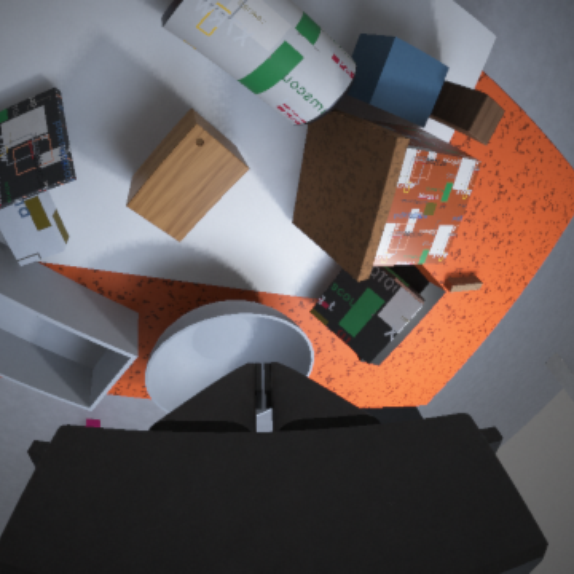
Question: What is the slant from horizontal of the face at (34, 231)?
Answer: 0 degrees.

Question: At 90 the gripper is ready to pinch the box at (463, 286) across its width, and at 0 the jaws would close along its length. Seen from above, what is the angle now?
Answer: 7 degrees.

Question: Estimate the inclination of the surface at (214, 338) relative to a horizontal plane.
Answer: 0 degrees.

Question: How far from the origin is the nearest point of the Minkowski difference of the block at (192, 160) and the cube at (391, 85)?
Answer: 97 millimeters.

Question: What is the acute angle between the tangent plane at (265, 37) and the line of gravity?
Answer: 85 degrees.

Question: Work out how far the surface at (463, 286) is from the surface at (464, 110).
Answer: 270 millimeters.

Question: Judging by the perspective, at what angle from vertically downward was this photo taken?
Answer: 42 degrees.

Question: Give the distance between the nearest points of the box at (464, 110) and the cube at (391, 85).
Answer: 19 millimeters.

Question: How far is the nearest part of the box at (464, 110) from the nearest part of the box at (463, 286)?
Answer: 223 millimeters.

